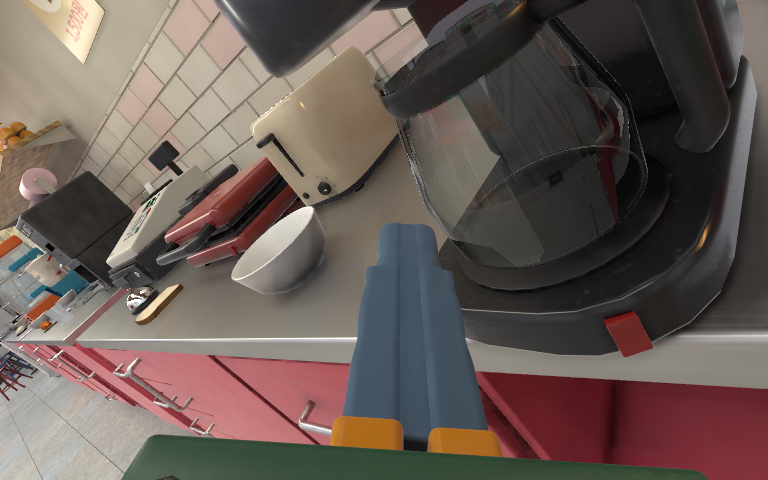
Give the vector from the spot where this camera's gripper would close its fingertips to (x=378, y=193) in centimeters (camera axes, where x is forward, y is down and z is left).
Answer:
(47.2, -7.3, 1.8)

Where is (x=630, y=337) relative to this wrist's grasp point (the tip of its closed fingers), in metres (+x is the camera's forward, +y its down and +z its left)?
(0.028, 0.046, -0.109)

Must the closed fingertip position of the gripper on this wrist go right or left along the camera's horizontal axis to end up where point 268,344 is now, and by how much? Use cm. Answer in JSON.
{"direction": "left", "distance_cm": 14.6}

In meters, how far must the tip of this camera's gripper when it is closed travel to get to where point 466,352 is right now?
0.078

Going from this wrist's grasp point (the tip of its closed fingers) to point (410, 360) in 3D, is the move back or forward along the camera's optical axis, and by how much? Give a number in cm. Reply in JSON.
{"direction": "back", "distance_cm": 7.6}

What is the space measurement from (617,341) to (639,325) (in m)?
0.013

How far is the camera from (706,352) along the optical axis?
0.196 metres

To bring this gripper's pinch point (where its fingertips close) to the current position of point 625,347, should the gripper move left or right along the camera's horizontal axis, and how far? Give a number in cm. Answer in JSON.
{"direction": "right", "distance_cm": 10.7}

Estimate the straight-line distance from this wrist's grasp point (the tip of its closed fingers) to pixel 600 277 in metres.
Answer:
0.110

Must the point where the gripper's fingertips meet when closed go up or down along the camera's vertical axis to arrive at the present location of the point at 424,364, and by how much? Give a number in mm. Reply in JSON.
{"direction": "down", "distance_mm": 27}

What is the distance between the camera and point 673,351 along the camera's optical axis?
205mm

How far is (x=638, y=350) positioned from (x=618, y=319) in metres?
0.020

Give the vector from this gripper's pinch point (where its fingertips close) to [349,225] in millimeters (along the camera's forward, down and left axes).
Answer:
(441, -22, 60)

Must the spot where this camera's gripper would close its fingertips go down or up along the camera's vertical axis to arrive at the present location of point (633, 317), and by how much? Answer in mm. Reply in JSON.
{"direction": "down", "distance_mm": 35}

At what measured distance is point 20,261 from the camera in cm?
298.3

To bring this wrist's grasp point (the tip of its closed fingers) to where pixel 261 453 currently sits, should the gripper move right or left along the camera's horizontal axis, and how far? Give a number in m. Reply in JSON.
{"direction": "left", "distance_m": 0.026}

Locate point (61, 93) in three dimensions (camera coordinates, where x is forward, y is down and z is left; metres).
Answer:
(1.788, -0.637, 1.402)

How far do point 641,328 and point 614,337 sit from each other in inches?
0.48

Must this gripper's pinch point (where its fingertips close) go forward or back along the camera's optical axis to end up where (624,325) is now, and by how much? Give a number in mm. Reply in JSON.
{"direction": "forward", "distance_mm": 25}

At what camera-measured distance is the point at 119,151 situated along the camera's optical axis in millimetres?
1907
